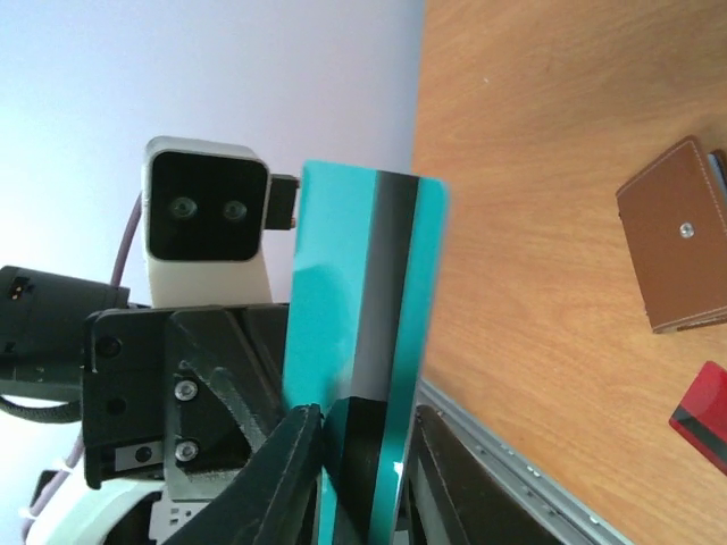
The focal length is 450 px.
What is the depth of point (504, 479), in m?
0.448
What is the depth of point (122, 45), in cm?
63.3
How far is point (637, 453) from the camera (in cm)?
31.6
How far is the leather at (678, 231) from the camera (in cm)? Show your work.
Actual size ≈ 10.9 cm
Opposite edges: (658, 156), (703, 324)
Size in pixels = √((703 − 658)² + (324 − 156)²) = 174 px
Depth = focal length × actual size ÷ size in pixels = 450 × 10.9 ÷ 174 = 28.2 cm
